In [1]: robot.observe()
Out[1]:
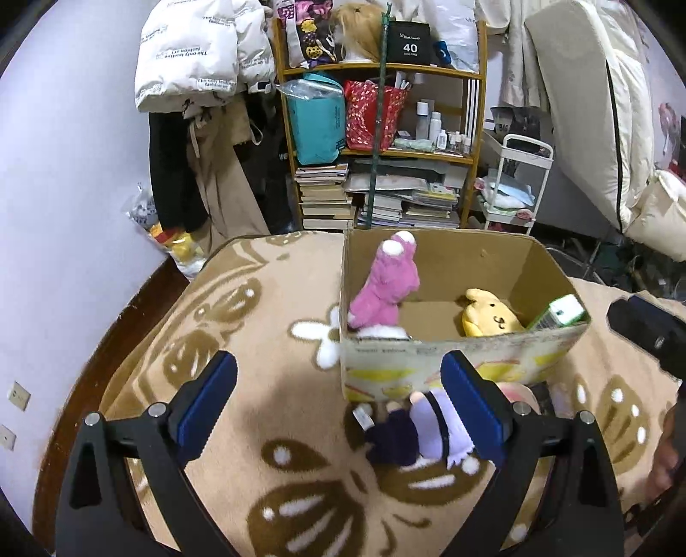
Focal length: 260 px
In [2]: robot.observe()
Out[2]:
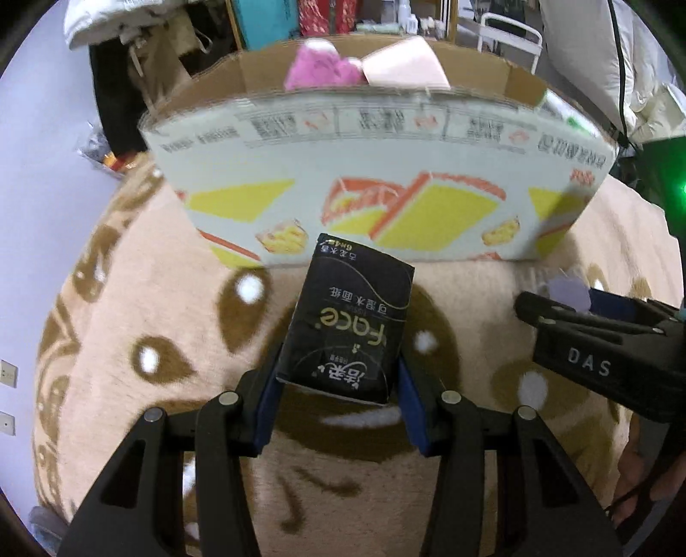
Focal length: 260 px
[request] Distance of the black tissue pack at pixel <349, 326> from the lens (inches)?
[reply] 3.9 inches
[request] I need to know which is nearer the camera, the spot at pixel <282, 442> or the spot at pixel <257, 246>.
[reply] the spot at pixel <282, 442>
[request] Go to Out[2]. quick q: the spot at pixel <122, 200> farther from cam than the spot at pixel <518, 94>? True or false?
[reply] true
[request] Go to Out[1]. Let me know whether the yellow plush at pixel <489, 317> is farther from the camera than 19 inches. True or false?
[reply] false
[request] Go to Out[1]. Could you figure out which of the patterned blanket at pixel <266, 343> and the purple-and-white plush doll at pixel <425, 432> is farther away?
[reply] the patterned blanket
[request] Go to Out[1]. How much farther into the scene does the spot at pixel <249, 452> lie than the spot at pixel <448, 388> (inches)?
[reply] 4.2 inches
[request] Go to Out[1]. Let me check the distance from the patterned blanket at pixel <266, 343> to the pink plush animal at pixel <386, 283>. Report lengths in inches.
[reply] 6.4 inches
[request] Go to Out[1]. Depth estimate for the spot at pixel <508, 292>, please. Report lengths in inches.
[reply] 12.5 inches
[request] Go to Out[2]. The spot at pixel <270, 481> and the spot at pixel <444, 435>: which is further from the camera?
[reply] the spot at pixel <270, 481>
